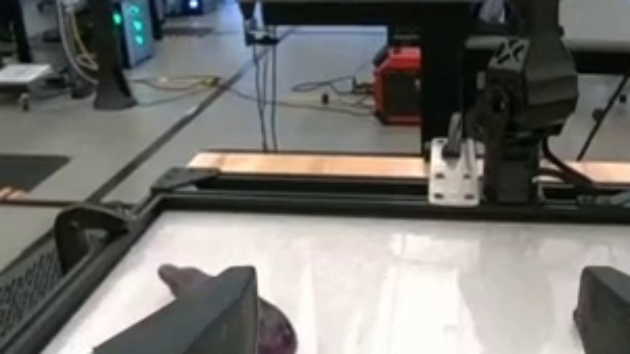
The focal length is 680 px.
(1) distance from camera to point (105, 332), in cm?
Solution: 53.6
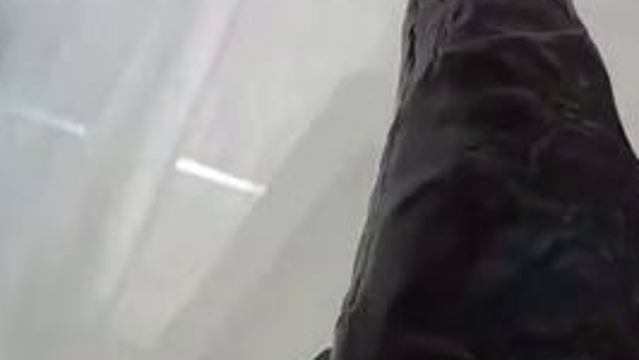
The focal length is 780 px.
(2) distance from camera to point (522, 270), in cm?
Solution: 6.8
